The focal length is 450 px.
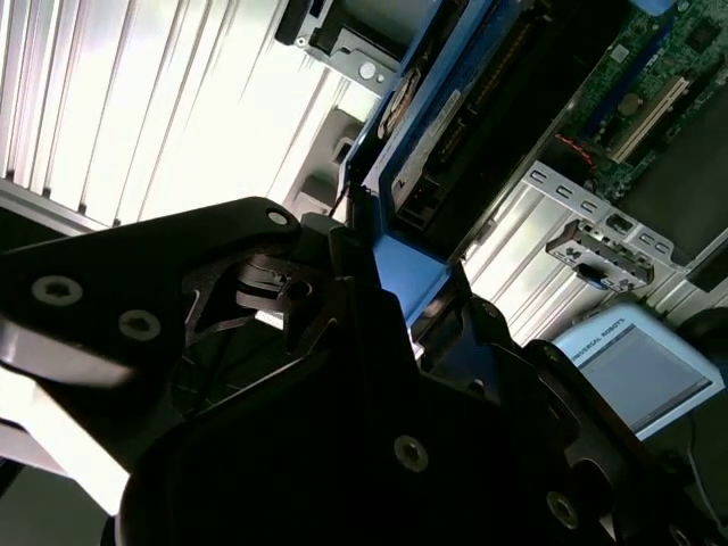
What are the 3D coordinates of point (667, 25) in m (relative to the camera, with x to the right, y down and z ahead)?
(0.260, -0.209, 0.380)

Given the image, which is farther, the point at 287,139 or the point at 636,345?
the point at 636,345

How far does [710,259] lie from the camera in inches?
12.86

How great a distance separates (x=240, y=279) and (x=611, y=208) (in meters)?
0.286

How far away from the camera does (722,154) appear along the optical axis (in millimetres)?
369

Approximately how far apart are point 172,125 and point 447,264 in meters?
0.416

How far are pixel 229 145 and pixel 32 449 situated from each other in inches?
16.79

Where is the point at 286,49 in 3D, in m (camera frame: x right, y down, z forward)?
(-0.071, -0.205, 0.414)

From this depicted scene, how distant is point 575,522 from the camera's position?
6.9 cm

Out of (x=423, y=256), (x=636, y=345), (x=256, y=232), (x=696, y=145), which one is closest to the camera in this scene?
(x=256, y=232)

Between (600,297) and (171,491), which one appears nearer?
(171,491)

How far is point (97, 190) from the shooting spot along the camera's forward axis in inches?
19.34

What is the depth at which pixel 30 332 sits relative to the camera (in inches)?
2.37

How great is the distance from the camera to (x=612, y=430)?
0.103 meters

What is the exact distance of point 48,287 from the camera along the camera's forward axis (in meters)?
0.067

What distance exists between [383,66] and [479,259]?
1.011 ft

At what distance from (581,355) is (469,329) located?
49.9 centimetres

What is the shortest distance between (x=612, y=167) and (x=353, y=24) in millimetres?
318

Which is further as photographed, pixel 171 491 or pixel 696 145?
pixel 696 145

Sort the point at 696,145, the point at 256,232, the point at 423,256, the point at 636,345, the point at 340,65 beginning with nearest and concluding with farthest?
the point at 256,232 < the point at 423,256 < the point at 340,65 < the point at 696,145 < the point at 636,345

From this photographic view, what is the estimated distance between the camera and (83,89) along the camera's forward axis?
0.436 m

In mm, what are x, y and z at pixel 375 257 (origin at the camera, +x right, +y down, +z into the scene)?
(4, -4, 124)

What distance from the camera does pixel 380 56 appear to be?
0.860ft
